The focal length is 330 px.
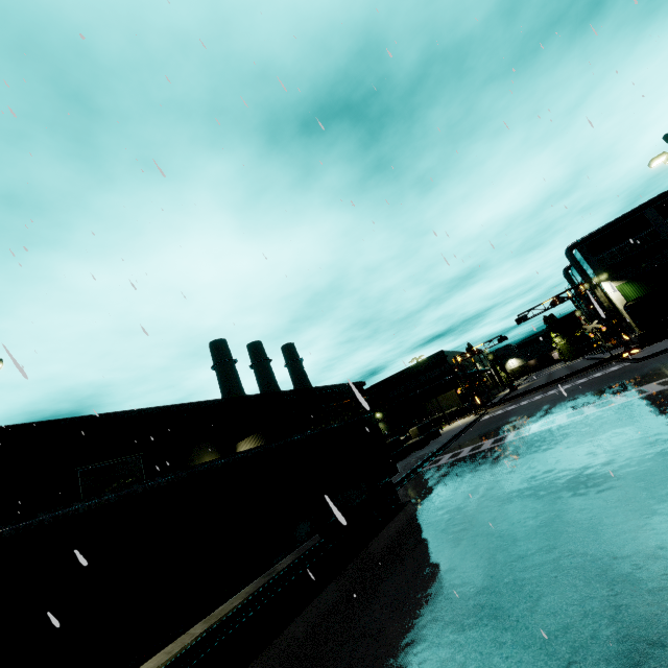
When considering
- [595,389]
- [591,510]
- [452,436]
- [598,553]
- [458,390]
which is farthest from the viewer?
[458,390]

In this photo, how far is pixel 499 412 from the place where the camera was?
36.2 metres

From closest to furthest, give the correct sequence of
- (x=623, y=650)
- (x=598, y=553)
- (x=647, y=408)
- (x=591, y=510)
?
(x=623, y=650) → (x=598, y=553) → (x=591, y=510) → (x=647, y=408)

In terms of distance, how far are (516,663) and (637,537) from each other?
3197 mm

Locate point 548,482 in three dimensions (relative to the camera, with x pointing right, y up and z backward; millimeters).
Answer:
(6201, -4300, -9656)

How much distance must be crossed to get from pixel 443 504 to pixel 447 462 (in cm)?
841

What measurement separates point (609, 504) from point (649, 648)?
411 centimetres

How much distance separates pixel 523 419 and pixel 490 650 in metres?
22.9

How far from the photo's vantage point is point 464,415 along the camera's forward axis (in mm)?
47281

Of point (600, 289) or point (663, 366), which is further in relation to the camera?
point (600, 289)

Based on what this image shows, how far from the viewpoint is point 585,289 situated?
37.6 meters

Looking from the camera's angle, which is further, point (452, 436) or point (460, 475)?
point (452, 436)

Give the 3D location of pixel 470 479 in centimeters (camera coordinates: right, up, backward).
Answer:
(559, -597, -1370)

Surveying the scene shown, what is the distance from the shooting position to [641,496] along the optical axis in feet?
22.2

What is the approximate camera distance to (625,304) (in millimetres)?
41656

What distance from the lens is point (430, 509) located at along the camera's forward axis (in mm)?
11883

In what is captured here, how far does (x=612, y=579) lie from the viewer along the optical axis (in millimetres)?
4820

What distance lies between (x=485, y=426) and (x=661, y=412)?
18479mm

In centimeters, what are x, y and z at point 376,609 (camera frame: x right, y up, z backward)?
(86, -558, -677)

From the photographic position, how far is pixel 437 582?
677cm

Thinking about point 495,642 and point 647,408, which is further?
point 647,408

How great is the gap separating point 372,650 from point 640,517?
5310 mm

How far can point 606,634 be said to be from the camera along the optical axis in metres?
3.99
